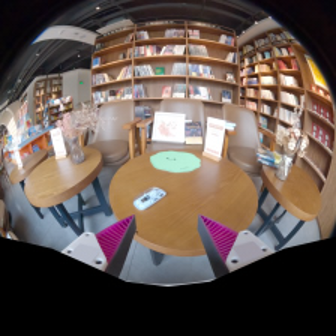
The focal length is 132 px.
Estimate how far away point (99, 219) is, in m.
0.864
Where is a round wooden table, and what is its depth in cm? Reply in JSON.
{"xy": [195, 203], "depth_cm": 41.1}
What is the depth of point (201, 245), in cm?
27.9
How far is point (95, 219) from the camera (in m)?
0.856
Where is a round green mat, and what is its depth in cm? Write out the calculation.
Pixel: (176, 162)
Edge pixels: (150, 162), (200, 162)
Apparent size = 200 - 150 = 50 px
Real size ≈ 24.7 cm
Depth = focal length * real size / apparent size = 132 * 24.7 / 50 = 65.2 cm
